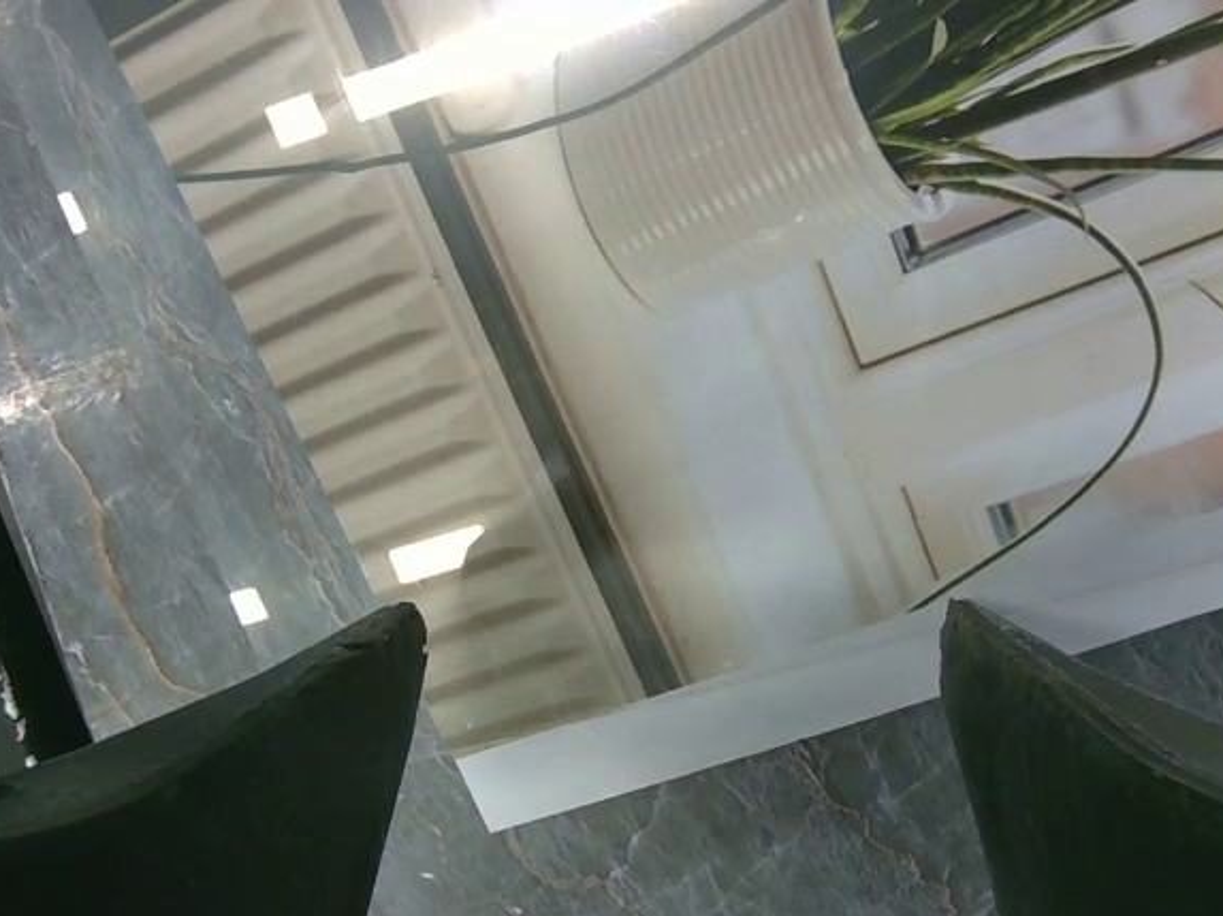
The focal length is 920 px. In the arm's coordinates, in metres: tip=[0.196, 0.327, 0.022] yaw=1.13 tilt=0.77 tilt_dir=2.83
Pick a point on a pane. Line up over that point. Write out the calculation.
Pane: pixel (1151, 116)
Going straight down, the gripper lands at: (686, 608)
Gap right in the picture ≈ 0.069 m
Gap up in the picture ≈ 0.076 m
Picture right, in the arm's axes = (cos(yaw), sin(yaw)) = (cos(1.13), sin(1.13)) = (0.427, 0.904)
Picture up, in the arm's axes = (-sin(yaw), cos(yaw)) = (-0.904, 0.427)
Move = gap right × picture right + gap up × picture up = 0.069 × (0.427, 0.904) + 0.076 × (-0.904, 0.427) = (-0.039, 0.095) m
Target = tip + move = (0.196, 0.327) + (-0.039, 0.095) = (0.157, 0.422) m
Length of the move = √((-0.039)² + 0.095²) = 0.103 m
Lined up already (within 0.02 m)? 0.103 ≥ 0.02, so no
